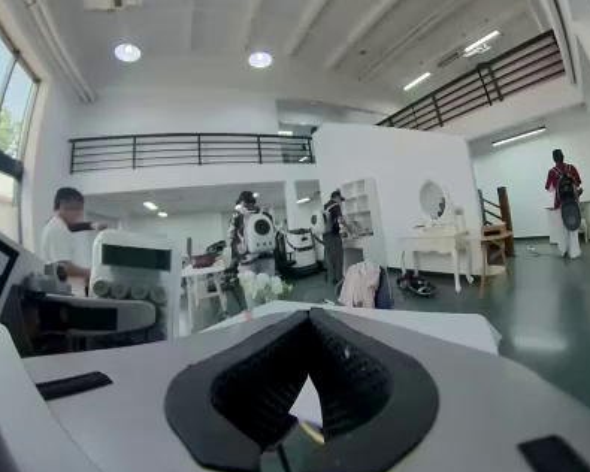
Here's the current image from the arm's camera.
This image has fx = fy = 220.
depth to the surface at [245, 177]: 5067 mm
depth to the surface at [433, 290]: 2657 mm
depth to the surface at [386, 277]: 1521 mm
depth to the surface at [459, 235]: 2585 mm
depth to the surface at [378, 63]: 5504 mm
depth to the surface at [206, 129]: 4759 mm
